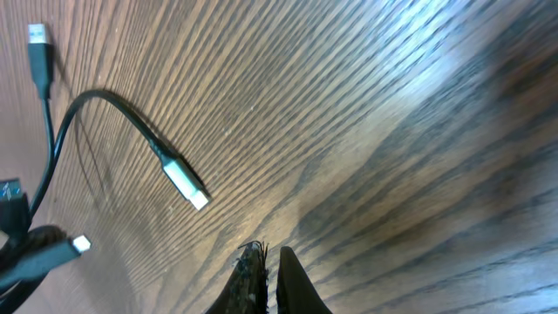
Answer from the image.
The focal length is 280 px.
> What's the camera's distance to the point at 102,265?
30.6 cm from the camera.
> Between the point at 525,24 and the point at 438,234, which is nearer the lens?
It's the point at 525,24.
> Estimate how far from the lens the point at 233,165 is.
The depth is 13.0 cm.
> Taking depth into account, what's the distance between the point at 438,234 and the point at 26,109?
roughly 36.3 cm
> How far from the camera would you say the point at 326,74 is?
Its depth is about 9.1 cm.
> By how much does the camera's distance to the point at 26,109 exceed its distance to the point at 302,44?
by 18.7 cm
